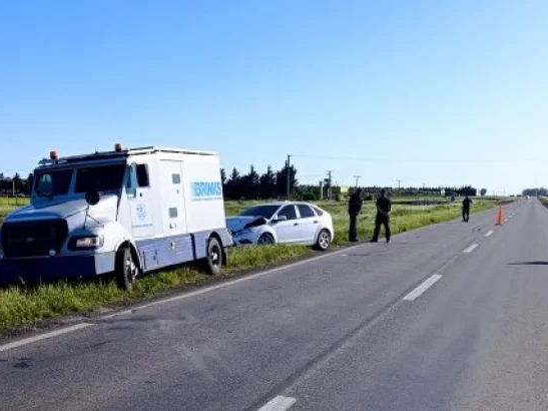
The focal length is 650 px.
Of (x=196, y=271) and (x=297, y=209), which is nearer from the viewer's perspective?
(x=196, y=271)

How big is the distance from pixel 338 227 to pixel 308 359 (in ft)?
81.0

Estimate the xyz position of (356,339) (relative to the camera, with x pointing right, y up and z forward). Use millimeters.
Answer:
(954, -1557, 7680)

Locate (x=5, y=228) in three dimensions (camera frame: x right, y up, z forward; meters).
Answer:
(-4.13, -0.35, 9.88)

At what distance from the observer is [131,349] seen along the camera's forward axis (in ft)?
22.7

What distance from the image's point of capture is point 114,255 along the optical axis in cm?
1012

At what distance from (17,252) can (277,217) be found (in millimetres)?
10695

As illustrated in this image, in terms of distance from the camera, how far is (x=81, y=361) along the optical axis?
21.0 ft

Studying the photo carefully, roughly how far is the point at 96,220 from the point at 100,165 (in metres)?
1.48

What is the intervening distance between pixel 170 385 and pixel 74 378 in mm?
897

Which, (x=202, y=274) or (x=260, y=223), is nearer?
(x=202, y=274)

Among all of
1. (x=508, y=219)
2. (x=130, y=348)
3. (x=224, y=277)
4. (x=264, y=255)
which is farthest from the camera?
(x=508, y=219)

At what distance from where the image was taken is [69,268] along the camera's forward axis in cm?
958

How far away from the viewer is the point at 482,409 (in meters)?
5.33

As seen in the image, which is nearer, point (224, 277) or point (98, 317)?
point (98, 317)

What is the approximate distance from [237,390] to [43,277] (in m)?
5.13

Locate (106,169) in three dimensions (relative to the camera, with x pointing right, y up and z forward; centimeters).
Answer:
(-288, 61, 1116)

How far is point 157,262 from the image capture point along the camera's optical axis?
11387mm

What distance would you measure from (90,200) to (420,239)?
19.5m

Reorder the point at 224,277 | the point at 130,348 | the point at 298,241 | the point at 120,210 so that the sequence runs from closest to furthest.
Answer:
the point at 130,348, the point at 120,210, the point at 224,277, the point at 298,241

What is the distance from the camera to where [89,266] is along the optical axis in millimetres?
9537

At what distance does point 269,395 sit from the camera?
544 centimetres

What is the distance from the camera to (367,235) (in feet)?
92.2
